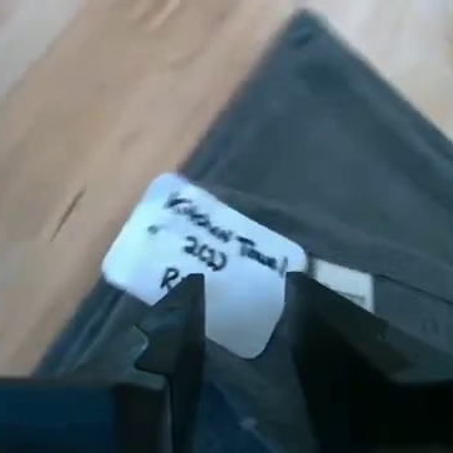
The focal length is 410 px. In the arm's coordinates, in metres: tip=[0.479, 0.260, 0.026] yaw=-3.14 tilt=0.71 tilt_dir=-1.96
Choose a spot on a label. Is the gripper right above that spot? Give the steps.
Label: at (233, 296)
Going straight down, the gripper lands at: (212, 306)
Gap right in the image ≈ 0.008 m
Gap up in the image ≈ 0.004 m
Image right, in the arm's axes = (cos(yaw), sin(yaw)) = (cos(-3.14), sin(-3.14)) = (-1.000, -0.002)
Image up, in the arm's axes = (-sin(yaw), cos(yaw)) = (0.002, -1.000)
Move = gap right × image right + gap up × image up = 0.008 × (-1.000, -0.002) + 0.004 × (0.002, -1.000) = (-0.008, -0.004) m
Target = tip + move = (0.479, 0.260) + (-0.008, -0.004) = (0.471, 0.256) m
Distance to move = √((-0.008)² + (-0.004)²) = 0.009 m
Lined up (within 0.02 m)? 0.009 < 0.02, so yes
